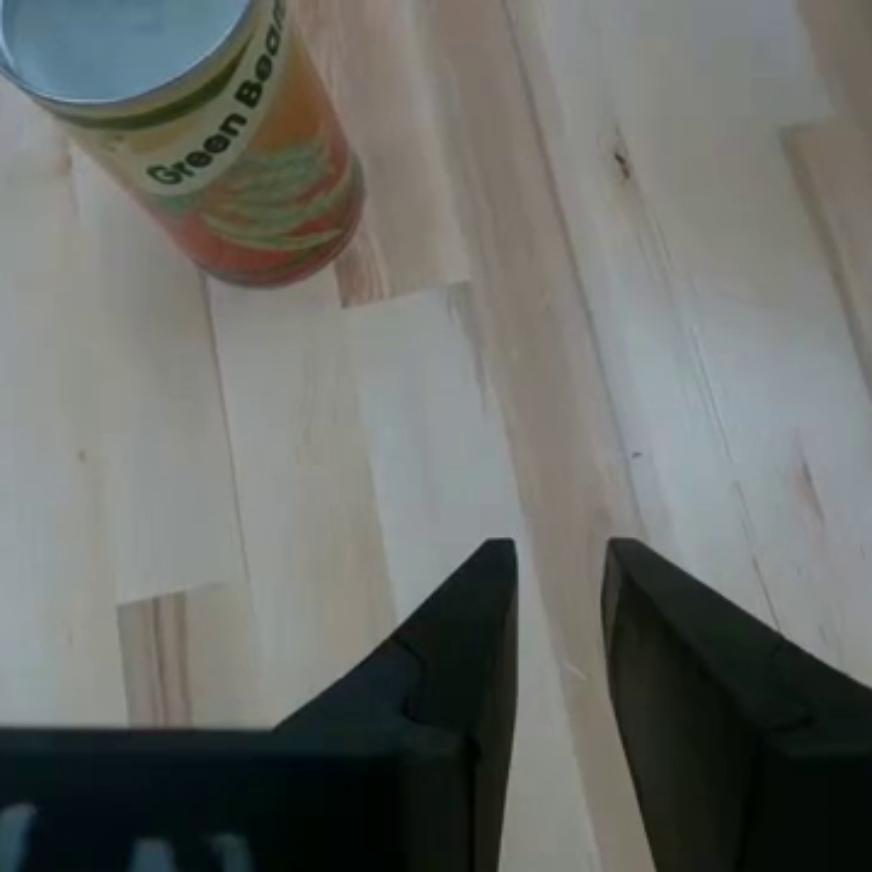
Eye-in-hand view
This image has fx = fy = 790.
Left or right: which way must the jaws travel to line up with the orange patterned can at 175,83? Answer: Looks like left.
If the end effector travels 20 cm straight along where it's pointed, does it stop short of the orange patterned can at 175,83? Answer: No.
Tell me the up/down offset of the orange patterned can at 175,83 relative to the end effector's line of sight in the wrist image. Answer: 6.9 cm up in the wrist view.
